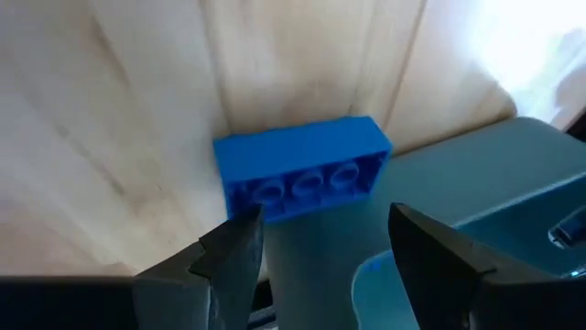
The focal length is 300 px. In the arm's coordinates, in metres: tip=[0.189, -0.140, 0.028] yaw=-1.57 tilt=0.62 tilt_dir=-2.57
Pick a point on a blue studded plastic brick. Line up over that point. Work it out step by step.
Blue studded plastic brick: pixel (304, 169)
Spot straight below the gripper: (312, 190)
Gap right in the picture ≈ -0.004 m
Gap up in the picture ≈ 0.014 m
Picture right, in the arm's axes = (cos(yaw), sin(yaw)) = (cos(-1.57), sin(-1.57)) = (0.001, -1.000)
Picture up, in the arm's axes = (-sin(yaw), cos(yaw)) = (1.000, 0.001)
Move = gap right * picture right + gap up * picture up = -0.004 * (0.001, -1.000) + 0.014 * (1.000, 0.001) = (0.014, 0.004) m
Target = tip + move = (0.189, -0.140) + (0.014, 0.004) = (0.203, -0.136) m
Distance to move = sqrt(0.014^2 + 0.004^2) = 0.015 m
Lined up before moving (within 0.02 m)? 0.015 < 0.02, so yes
